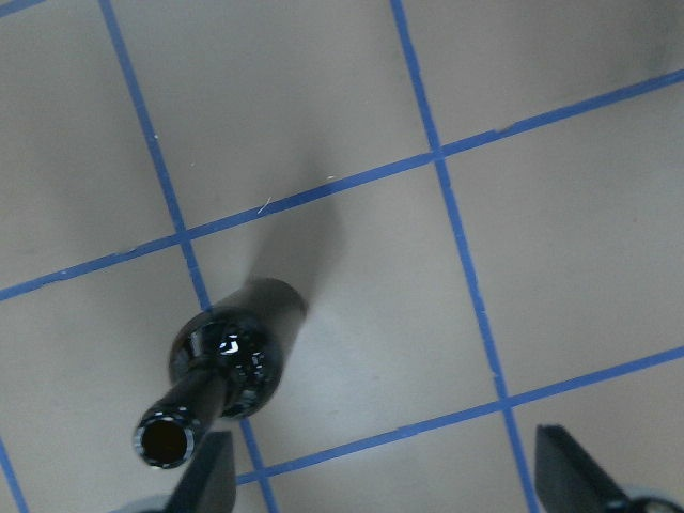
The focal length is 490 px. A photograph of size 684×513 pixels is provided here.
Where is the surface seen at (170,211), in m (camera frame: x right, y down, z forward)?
(-0.162, -0.038, 0.449)

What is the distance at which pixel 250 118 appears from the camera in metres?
0.438

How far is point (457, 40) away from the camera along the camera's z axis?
426 mm

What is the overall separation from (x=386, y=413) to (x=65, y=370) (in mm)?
307

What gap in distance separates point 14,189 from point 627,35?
562 mm

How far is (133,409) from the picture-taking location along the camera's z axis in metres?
0.470

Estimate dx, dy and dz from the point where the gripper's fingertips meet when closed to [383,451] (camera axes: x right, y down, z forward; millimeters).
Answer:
(22, 128, 308)

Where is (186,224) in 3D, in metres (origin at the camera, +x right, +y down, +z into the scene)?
(-0.147, -0.026, 0.450)

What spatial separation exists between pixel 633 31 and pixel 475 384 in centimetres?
33.9

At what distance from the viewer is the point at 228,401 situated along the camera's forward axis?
26.6 cm

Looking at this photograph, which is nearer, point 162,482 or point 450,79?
point 450,79

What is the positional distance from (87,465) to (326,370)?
253 millimetres

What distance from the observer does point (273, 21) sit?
16.89 inches

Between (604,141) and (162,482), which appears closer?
(604,141)

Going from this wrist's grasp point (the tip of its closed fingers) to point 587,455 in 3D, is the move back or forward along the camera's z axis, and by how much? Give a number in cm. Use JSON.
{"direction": "back", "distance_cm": 3.4}

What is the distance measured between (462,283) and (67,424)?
15.70 inches

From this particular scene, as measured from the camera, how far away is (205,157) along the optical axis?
443 mm

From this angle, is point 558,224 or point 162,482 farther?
point 162,482

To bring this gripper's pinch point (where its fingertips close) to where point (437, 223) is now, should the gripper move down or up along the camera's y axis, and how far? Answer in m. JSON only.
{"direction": "up", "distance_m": 0.086}

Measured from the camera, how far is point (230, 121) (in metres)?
0.439

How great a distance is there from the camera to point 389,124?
435mm

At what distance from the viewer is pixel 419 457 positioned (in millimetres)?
467

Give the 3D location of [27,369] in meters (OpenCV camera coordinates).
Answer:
(-0.306, 0.111, 0.469)

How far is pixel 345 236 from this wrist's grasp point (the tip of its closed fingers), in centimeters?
29.7

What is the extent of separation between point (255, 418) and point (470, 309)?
0.226 metres
